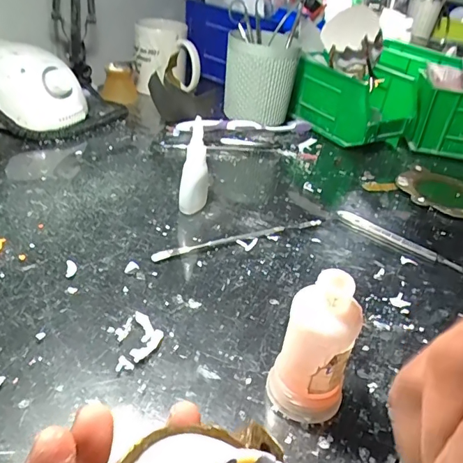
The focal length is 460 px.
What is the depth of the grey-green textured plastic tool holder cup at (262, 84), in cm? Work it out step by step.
Endpoints: (264, 31), (264, 126)
True size ≈ 13.0 cm
Size in pixels = 126 - 31 = 95 px
Depth = focal length * true size / size in pixels = 460 * 13.0 / 95 = 62.9 cm
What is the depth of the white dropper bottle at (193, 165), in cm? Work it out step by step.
Endpoints: (199, 116), (186, 215)
True size ≈ 9.1 cm
Size in pixels = sqrt((199 - 186)^2 + (215 - 116)^2) = 100 px
Depth = focal length * true size / size in pixels = 460 * 9.1 / 100 = 41.9 cm
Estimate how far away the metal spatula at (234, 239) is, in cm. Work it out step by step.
Endpoints: (150, 259), (321, 219)
True size ≈ 15.5 cm
Size in pixels = sqrt((321 - 150)^2 + (259 - 219)^2) = 176 px
Depth = focal length * true size / size in pixels = 460 * 15.5 / 176 = 40.5 cm
